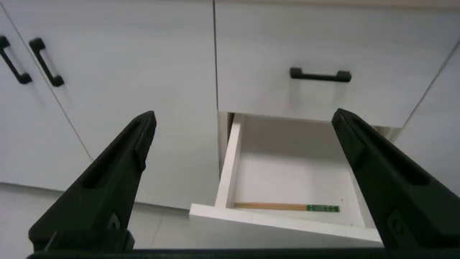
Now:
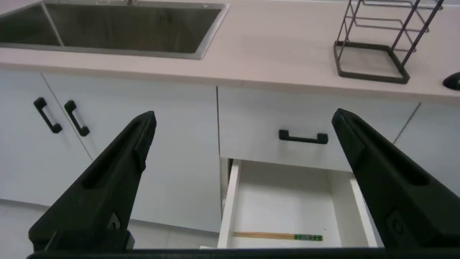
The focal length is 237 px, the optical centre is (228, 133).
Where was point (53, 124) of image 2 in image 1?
[20, 73]
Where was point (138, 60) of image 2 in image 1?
out of view
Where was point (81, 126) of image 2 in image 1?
[54, 75]
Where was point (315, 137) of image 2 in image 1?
[335, 74]
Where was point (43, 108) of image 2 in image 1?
[6, 51]
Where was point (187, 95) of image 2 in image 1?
[177, 20]
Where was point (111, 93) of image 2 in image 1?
[84, 23]
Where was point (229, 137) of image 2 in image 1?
[229, 81]
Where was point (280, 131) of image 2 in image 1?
[292, 69]
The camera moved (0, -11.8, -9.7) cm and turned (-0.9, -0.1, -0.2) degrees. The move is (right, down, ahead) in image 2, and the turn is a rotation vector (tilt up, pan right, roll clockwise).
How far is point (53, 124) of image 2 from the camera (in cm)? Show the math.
Match in image 1: (20, 73)
Lens distortion: small
Without the rotation = (20, 73) rotated by (0.9, 0.1, 0.2) degrees = (20, 68)
Shift in y = 68 - 124 = -56 px
Pixels from centre = 68 - 133 = -65 px
Depth = (focal length * move down - pixels from centre * move ahead) / shift = (237 * (-11.8) - (-65) * (-9.7)) / (-56) = (-2796.6 - 630.5) / (-56) = -3427.1 / (-56) = 61.2 cm
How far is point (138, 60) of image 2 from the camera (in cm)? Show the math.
Match in image 1: out of view, so can't triangulate
Estimated depth: about 49.2 cm
